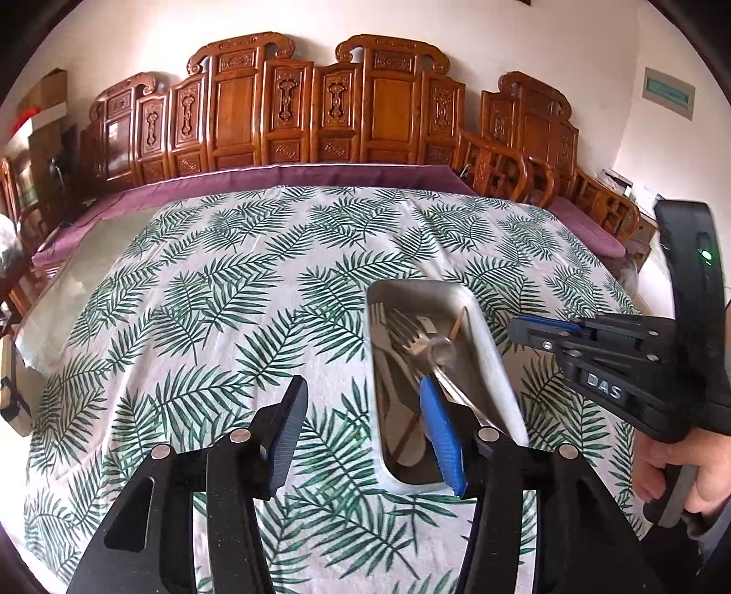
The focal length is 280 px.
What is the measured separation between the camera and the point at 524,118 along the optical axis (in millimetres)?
1034

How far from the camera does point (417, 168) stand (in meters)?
1.08

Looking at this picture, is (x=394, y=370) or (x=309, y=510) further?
(x=394, y=370)

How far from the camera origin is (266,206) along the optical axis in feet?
1.72

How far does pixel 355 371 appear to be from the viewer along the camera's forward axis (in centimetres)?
28.2

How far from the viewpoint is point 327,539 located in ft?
0.54

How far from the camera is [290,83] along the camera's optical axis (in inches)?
35.10

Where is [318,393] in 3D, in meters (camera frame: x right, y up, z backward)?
(-0.045, -0.079, -0.260)

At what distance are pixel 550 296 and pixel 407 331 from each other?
0.28m

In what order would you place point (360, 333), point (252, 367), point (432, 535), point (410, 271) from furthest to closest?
point (410, 271) > point (360, 333) > point (252, 367) > point (432, 535)

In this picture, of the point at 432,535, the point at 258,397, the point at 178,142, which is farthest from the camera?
the point at 178,142

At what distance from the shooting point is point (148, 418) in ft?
0.69

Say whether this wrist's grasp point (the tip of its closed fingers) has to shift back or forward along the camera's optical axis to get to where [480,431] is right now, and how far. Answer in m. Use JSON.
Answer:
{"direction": "back", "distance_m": 0.049}

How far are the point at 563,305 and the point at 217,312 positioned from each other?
522 millimetres

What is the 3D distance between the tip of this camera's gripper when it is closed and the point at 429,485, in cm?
9.9

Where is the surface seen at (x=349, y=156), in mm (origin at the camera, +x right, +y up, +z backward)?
(-69, 691, -1117)

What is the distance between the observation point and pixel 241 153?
1.03m

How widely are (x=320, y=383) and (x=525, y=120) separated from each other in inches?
62.64

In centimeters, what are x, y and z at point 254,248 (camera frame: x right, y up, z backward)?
(-17.7, 10.0, -41.9)

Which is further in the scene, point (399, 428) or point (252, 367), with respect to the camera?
point (252, 367)

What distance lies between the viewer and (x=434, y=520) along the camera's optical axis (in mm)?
180

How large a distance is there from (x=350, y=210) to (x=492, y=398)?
430 millimetres

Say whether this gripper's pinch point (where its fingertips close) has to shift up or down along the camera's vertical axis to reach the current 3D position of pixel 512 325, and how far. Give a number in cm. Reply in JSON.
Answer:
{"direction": "up", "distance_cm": 2.5}

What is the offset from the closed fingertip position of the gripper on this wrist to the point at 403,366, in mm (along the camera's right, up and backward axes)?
(38, -20, -143)

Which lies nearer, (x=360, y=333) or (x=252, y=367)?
(x=252, y=367)

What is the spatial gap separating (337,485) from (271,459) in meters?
0.16

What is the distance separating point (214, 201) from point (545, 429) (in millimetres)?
732
